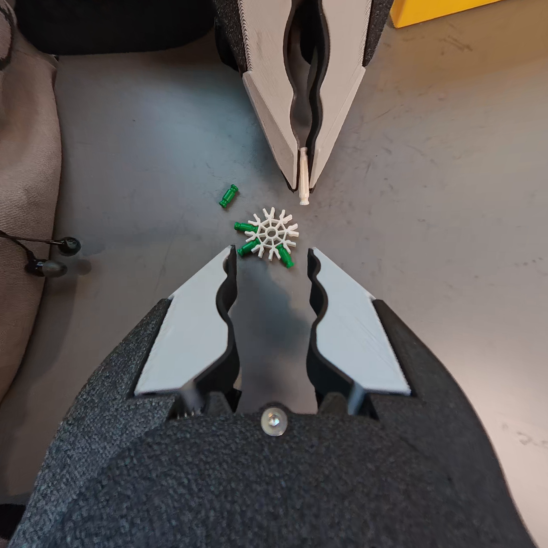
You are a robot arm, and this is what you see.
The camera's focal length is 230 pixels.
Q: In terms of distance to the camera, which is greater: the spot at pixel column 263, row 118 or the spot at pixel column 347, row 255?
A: spot at pixel column 347, row 255
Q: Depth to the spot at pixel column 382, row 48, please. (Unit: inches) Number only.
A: 7.1
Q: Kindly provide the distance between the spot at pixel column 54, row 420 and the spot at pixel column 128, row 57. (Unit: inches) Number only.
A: 11.7
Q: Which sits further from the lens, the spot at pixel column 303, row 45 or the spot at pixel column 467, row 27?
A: spot at pixel column 467, row 27
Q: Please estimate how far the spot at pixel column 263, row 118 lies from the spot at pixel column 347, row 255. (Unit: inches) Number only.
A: 3.9
